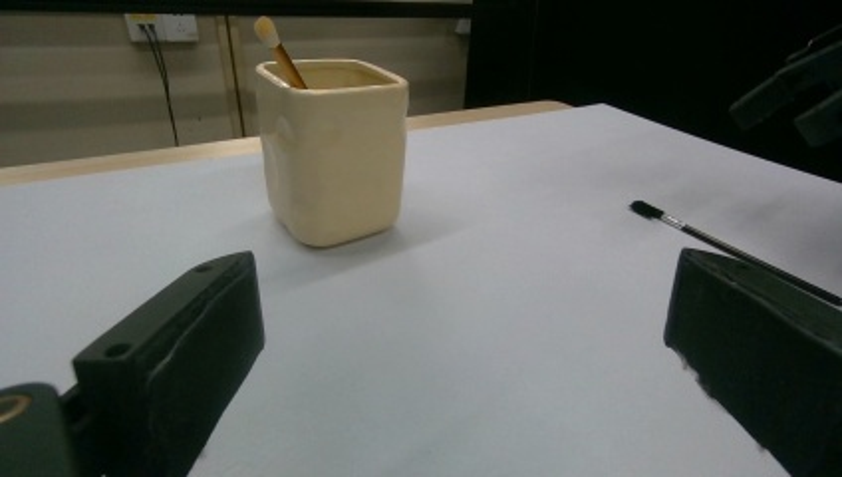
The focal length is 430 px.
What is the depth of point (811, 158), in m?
0.911
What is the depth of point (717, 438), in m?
0.203
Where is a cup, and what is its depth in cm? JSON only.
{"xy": [332, 150], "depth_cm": 26.0}
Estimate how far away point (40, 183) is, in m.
0.347
